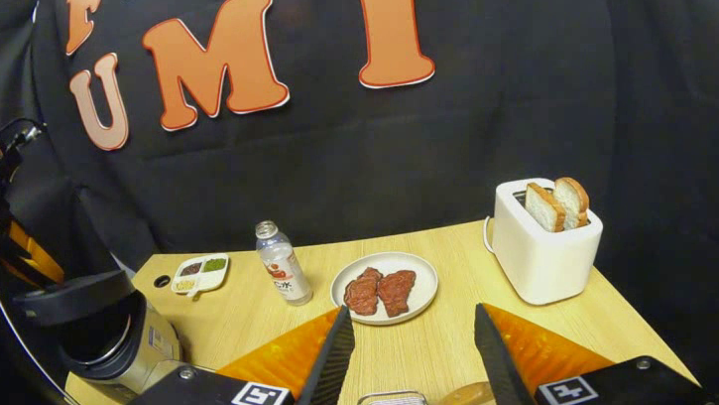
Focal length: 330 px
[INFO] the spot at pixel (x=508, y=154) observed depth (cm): 69.5
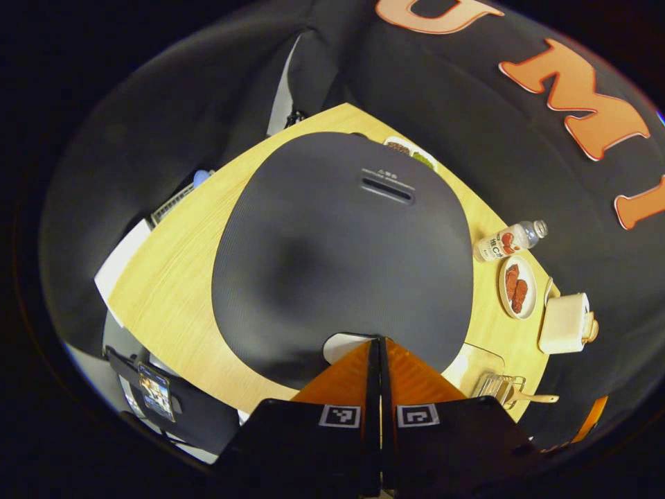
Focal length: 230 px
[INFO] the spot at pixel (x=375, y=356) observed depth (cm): 12.1
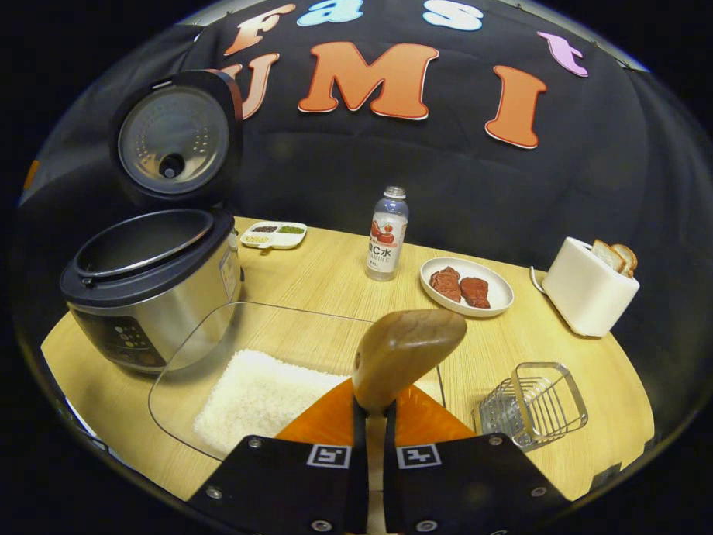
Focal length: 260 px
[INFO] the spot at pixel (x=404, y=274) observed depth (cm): 51.3
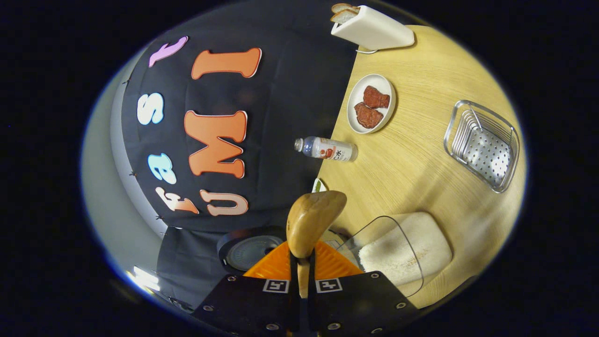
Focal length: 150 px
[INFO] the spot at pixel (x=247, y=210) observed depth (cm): 86.4
